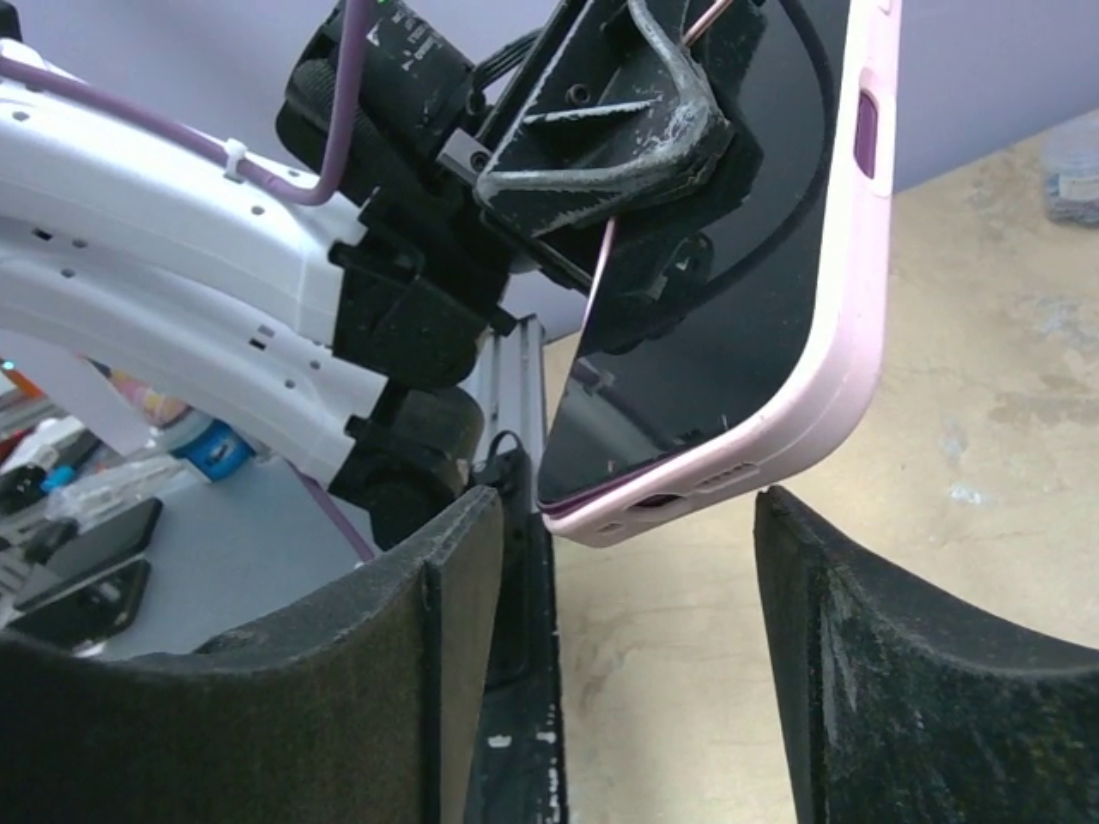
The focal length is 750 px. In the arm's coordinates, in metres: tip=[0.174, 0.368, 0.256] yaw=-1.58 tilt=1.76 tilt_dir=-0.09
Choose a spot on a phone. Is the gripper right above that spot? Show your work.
Phone: at (725, 369)
Where the gripper would land: (627, 500)
Offset right in the image ≈ 0.031 m
Offset up in the image ≈ -0.021 m, after correcting for the viewing angle (in raw pixels, the point is above the landing spot)
Image right, in the arm's axes = (cos(yaw), sin(yaw)) = (cos(-1.58), sin(-1.58)) = (-0.009, -1.000)
Image up, in the arm's axes = (-sin(yaw), cos(yaw)) = (1.000, -0.009)
Move = offset right · image right + offset up · image up = 0.031 · (-0.009, -1.000) + (-0.021) · (1.000, -0.009) = (-0.021, -0.031) m
Target = tip + move = (0.174, 0.368) + (-0.021, -0.031) = (0.153, 0.337) m
Distance to move = √((-0.021)² + (-0.031)²) = 0.037 m
Lined up (within 0.02 m)? 0.037 ≥ 0.02, so no
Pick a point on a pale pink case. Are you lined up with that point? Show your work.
Pale pink case: at (785, 438)
Where the gripper would land: (627, 500)
Offset right in the image ≈ 0.036 m
Offset up in the image ≈ -0.035 m, after correcting for the viewing angle (in raw pixels, the point is above the landing spot)
Image right, in the arm's axes = (cos(yaw), sin(yaw)) = (cos(-1.58), sin(-1.58)) = (-0.009, -1.000)
Image up, in the arm's axes = (-sin(yaw), cos(yaw)) = (1.000, -0.009)
Move = offset right · image right + offset up · image up = 0.036 · (-0.009, -1.000) + (-0.035) · (1.000, -0.009) = (-0.035, -0.036) m
Target = tip + move = (0.174, 0.368) + (-0.035, -0.036) = (0.139, 0.332) m
Distance to move = √((-0.035)² + (-0.036)²) = 0.050 m
Lined up (within 0.02 m)? 0.050 ≥ 0.02, so no
